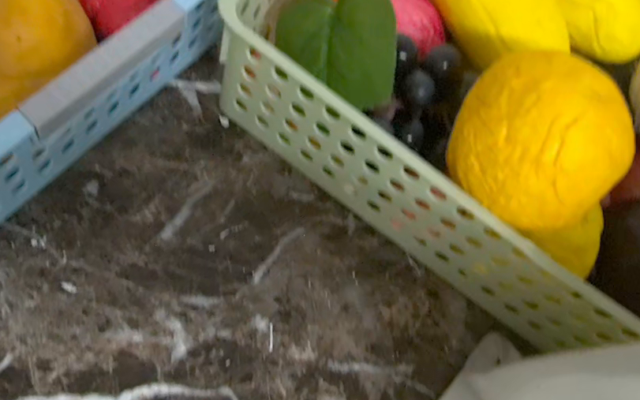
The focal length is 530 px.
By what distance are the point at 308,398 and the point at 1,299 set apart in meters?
0.16

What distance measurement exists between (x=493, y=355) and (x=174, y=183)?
198mm

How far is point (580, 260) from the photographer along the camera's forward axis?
0.834 feet

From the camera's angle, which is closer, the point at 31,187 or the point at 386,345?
the point at 31,187

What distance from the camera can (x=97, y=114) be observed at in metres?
0.25

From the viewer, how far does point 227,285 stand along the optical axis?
0.28m

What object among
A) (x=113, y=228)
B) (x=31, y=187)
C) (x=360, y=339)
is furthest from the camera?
(x=360, y=339)

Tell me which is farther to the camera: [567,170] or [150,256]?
[150,256]

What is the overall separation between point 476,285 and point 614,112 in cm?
11.1

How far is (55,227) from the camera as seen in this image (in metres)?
0.26

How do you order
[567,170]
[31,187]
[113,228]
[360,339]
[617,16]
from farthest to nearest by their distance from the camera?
[617,16]
[360,339]
[113,228]
[31,187]
[567,170]

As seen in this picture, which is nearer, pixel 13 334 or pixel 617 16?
pixel 13 334

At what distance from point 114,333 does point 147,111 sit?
0.12 meters

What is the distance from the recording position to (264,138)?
29.9cm

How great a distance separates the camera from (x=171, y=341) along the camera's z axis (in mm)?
258

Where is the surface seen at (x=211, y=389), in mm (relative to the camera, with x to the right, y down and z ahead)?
(-54, 86, 256)

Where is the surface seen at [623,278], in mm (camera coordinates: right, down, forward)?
(151, 36, 286)

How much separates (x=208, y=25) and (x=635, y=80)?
0.809 feet

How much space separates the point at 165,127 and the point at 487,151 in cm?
17.2

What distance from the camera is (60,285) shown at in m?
0.25

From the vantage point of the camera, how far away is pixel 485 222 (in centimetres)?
24.0

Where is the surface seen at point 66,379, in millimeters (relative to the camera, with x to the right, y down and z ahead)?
(-119, 78, 237)

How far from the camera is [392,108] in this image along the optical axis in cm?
26.9
